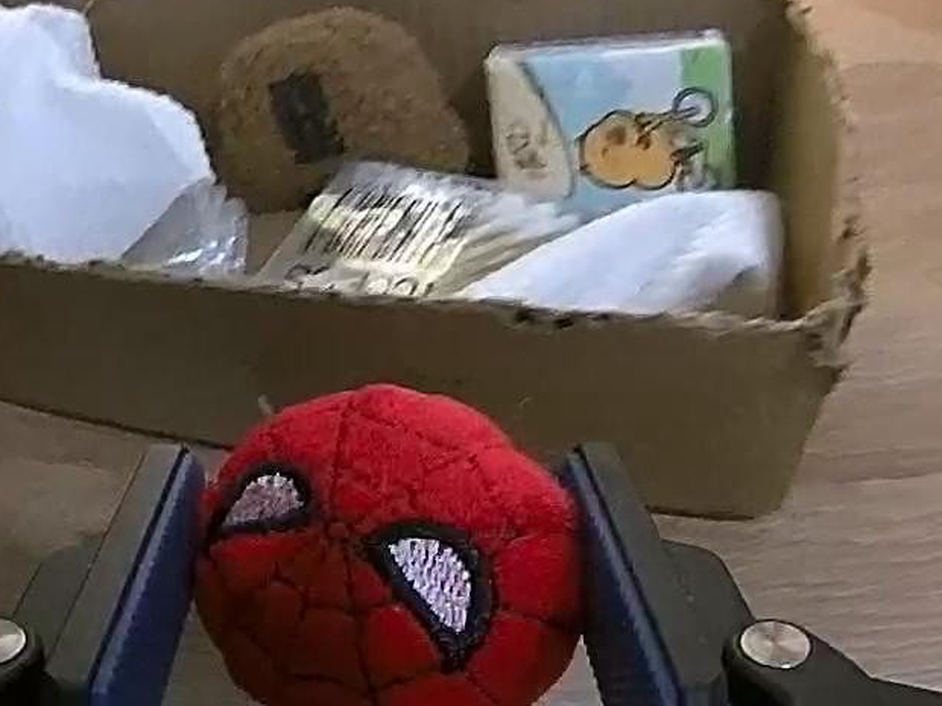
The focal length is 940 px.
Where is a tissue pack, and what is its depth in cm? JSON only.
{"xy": [614, 116], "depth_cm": 23.3}
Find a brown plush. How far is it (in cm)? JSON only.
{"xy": [341, 108], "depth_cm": 25.1}
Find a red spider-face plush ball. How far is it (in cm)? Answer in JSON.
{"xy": [386, 579], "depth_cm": 9.8}
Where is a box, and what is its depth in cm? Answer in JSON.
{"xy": [333, 359], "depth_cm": 17.2}
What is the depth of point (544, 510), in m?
0.104
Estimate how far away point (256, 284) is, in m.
0.161
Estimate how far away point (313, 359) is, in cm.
17.4
